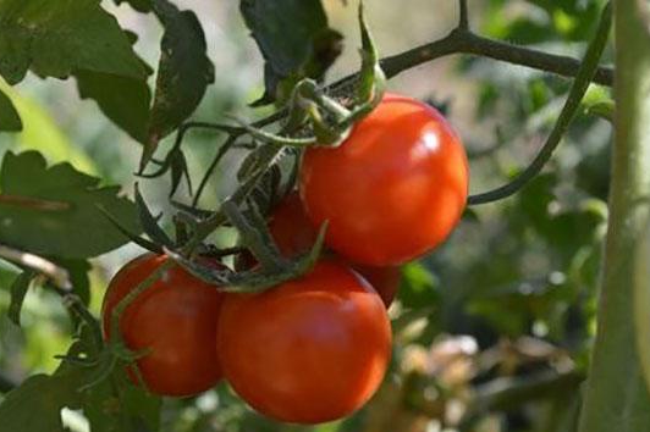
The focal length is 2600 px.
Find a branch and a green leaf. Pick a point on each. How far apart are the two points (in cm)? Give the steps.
Branch: at (491, 53), depth ≈ 66.5 cm
Green leaf: at (39, 222), depth ≈ 70.9 cm
Gap across the image ≈ 12.7 cm
Depth gap = 70.9 − 66.5 = 4.4 cm
Distance = √(gap across the image² + depth gap²) = √(12.7² + 4.4²) = 13.4 cm
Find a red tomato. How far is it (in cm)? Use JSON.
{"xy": [306, 345], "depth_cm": 60.4}
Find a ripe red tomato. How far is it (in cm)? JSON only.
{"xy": [387, 184], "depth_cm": 59.4}
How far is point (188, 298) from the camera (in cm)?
62.8
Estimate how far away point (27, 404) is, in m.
0.641
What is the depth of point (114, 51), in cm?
66.1
